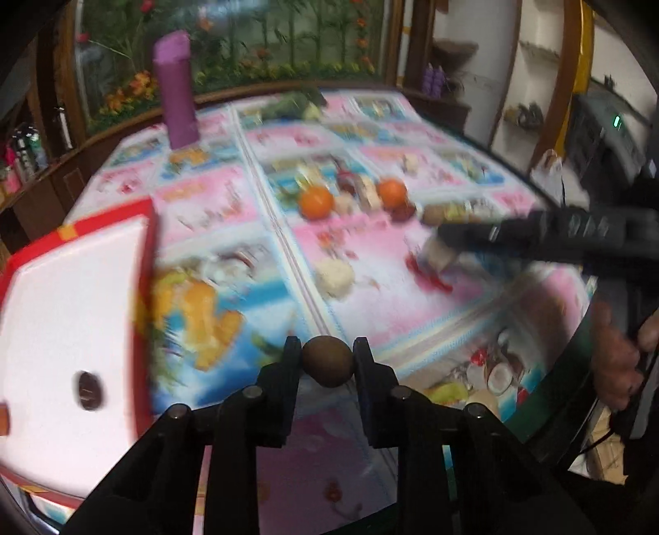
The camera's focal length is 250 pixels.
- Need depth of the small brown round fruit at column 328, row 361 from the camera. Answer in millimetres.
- 105mm
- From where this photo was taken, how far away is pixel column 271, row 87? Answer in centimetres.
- 94.2cm
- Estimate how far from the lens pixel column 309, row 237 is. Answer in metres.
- 0.202m
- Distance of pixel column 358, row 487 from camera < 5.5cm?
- no
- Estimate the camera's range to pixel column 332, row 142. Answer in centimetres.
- 34.9cm
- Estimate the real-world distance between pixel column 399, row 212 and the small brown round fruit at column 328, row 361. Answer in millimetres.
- 161mm
